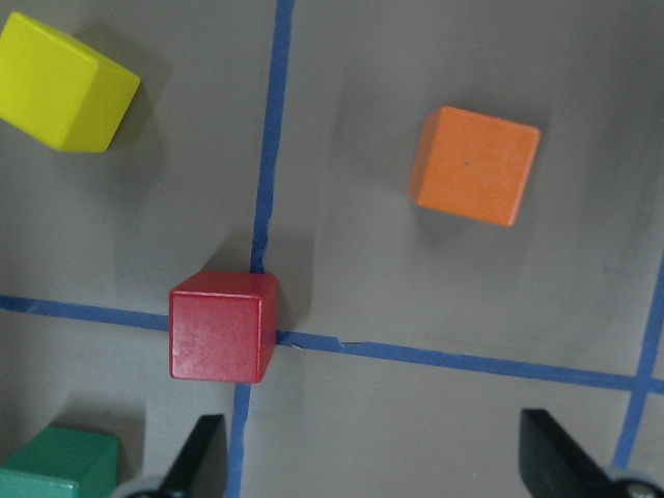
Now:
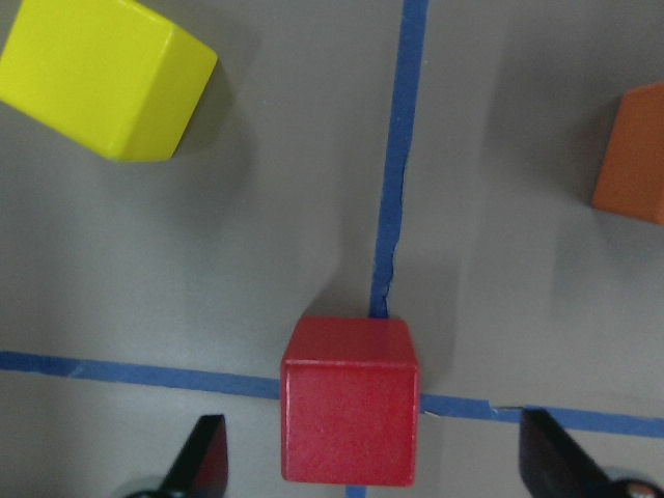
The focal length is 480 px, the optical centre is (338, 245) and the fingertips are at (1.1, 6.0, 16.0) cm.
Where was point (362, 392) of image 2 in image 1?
[226, 315]
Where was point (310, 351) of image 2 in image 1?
[193, 286]
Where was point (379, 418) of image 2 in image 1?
[237, 333]
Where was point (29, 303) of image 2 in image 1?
out of view
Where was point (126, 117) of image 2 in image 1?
[65, 121]
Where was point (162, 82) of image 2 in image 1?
[92, 98]
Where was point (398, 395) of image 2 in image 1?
[250, 317]
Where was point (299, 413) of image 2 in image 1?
[181, 329]
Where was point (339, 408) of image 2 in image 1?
[210, 325]
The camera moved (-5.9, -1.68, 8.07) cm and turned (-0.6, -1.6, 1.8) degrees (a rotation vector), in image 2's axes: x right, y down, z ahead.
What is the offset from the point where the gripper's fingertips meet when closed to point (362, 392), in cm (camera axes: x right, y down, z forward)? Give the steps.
Match in image 1: (226, 315)
Lens distortion: small
Without the rotation = (226, 315) rotated by (0.6, 1.6, -1.8) degrees = (242, 313)
Parallax in x = 242 - 362 = -120 px
Pixels from centre = 242 - 338 = -96 px
Depth = (focal length × move right - pixels from centre × move ahead) / parallax = (480 × (-5.9) - (-96) × 8.07) / (-120) = (-2832 - (-774.72)) / (-120) = -2057.28 / (-120) = 17.1 cm
Right of the camera = (x - centre x) × depth / focal length = (362 - 338) × 17.1 / 480 = 0.9 cm
Down from the camera = (y - centre y) × depth / focal length = (392 - 245) × 17.1 / 480 = 5.2 cm
From the fingertips = (right, down, depth) - fingertips = (0.9, 5.2, 17.1) - (1.1, 6.0, 16.0) = (-0.2, -0.8, 1.1) cm
If I closed now, would that point be between the fingertips? maybe
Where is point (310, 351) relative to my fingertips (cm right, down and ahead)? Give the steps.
Match in image 1: (193, 286)
Lens distortion: small
Without the rotation = (193, 286) rotated by (0.6, 1.6, -1.8) degrees = (209, 285)
Parallax in x = 209 - 310 = -101 px
Pixels from centre = 209 - 338 = -129 px
Depth = (focal length × move right - pixels from centre × move ahead) / parallax = (480 × (-5.9) - (-129) × 8.07) / (-101) = (-2832 - (-1041.03)) / (-101) = -1790.97 / (-101) = 17.7 cm
Right of the camera = (x - centre x) × depth / focal length = (310 - 338) × 17.7 / 480 = -1.0 cm
Down from the camera = (y - centre y) × depth / focal length = (351 - 245) × 17.7 / 480 = 3.9 cm
From the fingertips = (right, down, depth) - fingertips = (-1.0, 3.9, 17.7) - (1.1, 6.0, 16.0) = (-2.1, -2.1, 1.7) cm
If I closed now, would that point be between the fingertips? no
